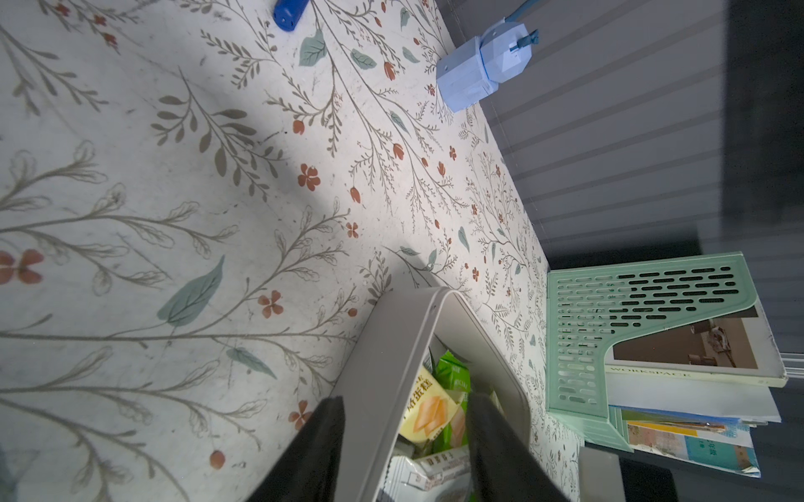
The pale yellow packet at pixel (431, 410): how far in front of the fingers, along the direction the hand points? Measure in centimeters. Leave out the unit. 6.6
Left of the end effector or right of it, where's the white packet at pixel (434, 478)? right
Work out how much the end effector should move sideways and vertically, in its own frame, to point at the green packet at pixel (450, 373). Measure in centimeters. right by 4.2; down by 10.6
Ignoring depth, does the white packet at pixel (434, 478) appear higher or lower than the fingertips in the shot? lower
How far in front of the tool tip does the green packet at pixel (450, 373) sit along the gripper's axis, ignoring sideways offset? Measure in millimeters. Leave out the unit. 106
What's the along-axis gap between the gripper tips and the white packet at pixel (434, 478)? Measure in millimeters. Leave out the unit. 36
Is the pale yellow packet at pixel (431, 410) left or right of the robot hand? right
